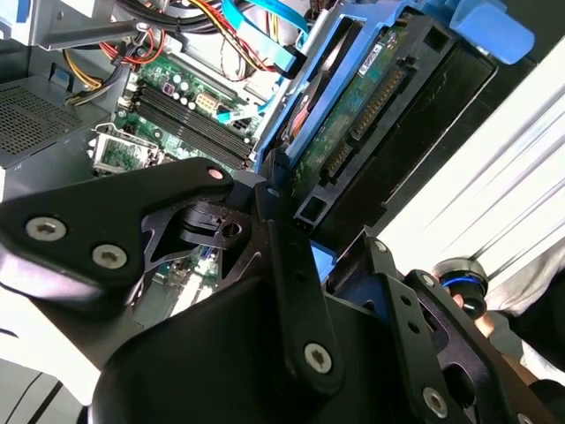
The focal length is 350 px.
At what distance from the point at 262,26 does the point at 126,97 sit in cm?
15.7

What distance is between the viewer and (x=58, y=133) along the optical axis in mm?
329

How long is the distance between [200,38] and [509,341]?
0.927 metres

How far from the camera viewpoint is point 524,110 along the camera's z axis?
0.341 metres

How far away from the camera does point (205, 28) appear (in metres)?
0.296

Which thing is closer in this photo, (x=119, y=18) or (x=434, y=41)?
(x=434, y=41)

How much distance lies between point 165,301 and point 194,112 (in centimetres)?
23.3

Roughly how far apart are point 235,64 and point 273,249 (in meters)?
0.300

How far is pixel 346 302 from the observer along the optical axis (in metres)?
0.094

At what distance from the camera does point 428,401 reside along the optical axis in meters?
0.069

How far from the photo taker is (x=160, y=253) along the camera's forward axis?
0.341ft

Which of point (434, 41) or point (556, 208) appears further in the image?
point (556, 208)

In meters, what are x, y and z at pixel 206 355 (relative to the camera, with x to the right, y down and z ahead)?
(-0.013, 0.026, 0.062)

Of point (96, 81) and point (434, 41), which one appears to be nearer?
point (434, 41)

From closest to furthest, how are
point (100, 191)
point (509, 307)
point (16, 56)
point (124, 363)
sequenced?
point (124, 363) < point (100, 191) < point (16, 56) < point (509, 307)

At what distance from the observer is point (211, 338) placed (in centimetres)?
6.6

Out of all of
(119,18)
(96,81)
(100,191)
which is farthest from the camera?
(96,81)

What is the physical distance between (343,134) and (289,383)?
8.1cm

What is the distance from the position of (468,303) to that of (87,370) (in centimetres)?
43.9

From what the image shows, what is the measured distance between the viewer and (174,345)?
0.200ft

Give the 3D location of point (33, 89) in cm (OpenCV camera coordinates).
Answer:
(-25.7, -12.5, 35.8)

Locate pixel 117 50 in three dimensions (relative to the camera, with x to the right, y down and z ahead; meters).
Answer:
(-0.150, -0.147, 0.318)

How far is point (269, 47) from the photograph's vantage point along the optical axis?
16.8 cm
